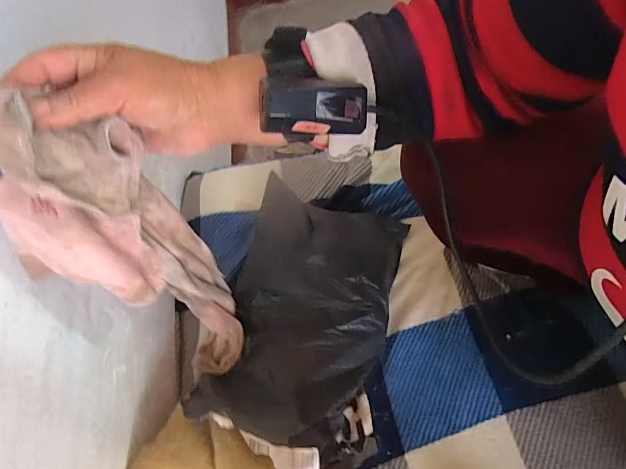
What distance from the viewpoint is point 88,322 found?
417 mm

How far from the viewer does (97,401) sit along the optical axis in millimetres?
410

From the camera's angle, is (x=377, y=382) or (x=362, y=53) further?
(x=377, y=382)

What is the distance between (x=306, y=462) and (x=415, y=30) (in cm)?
38.8

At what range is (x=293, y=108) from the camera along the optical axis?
244 millimetres

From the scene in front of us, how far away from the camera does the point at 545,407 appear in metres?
0.508

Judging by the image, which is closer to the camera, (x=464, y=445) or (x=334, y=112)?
(x=334, y=112)

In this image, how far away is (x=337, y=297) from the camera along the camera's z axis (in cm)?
51.5

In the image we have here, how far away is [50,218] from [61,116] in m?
0.066

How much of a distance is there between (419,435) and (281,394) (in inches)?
7.83

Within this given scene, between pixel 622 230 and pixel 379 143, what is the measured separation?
0.164 meters

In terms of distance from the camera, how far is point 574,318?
0.546m

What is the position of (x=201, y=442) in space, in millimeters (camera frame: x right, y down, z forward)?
(-123, 233, 456)

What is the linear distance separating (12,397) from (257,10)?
162.6 centimetres

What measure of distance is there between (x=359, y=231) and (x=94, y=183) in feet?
1.229

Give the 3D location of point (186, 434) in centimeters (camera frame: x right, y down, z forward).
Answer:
(-14.1, 22.4, 45.7)

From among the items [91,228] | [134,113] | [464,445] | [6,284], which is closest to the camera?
[134,113]

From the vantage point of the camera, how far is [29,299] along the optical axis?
0.353 metres

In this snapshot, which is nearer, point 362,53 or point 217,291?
point 362,53

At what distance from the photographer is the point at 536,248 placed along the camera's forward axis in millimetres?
374

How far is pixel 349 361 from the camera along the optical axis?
0.481m

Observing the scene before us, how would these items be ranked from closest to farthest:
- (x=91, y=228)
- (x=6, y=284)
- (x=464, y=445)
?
(x=91, y=228) < (x=6, y=284) < (x=464, y=445)

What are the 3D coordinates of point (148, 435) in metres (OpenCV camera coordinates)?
(-0.187, 0.229, 0.467)
